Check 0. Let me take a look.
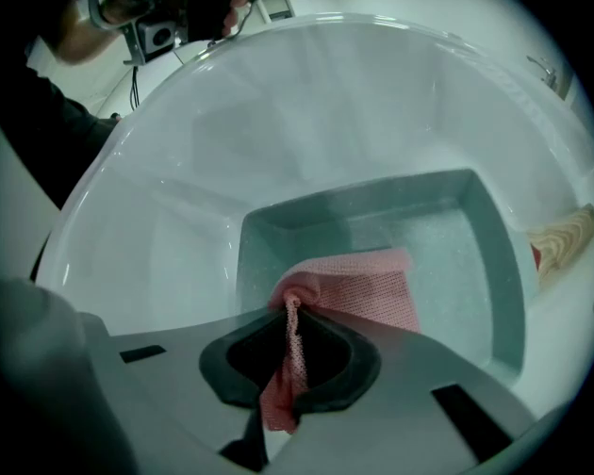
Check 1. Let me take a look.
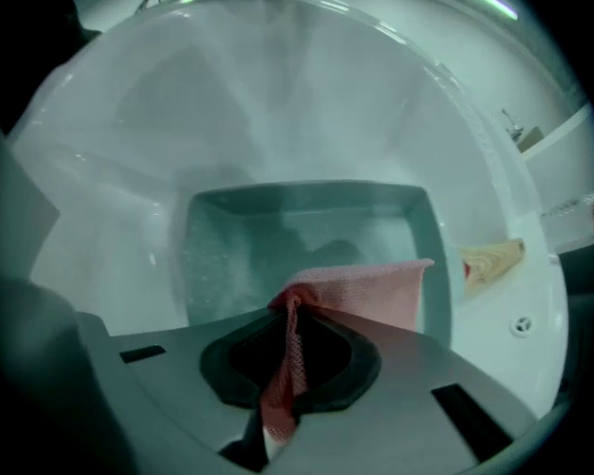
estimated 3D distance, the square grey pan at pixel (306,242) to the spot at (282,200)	4.1 cm
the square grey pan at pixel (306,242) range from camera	12.4 cm
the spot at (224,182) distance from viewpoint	12.9 cm
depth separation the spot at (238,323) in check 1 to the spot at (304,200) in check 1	3.9 cm
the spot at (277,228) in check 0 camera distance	14.1 cm
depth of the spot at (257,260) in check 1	11.9 cm
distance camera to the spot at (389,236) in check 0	11.3 cm
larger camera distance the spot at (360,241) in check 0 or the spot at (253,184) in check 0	the spot at (253,184) in check 0
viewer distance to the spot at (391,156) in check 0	13.6 cm
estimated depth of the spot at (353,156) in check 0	14.0 cm
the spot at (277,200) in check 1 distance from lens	11.3 cm
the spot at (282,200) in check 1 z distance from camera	11.3 cm
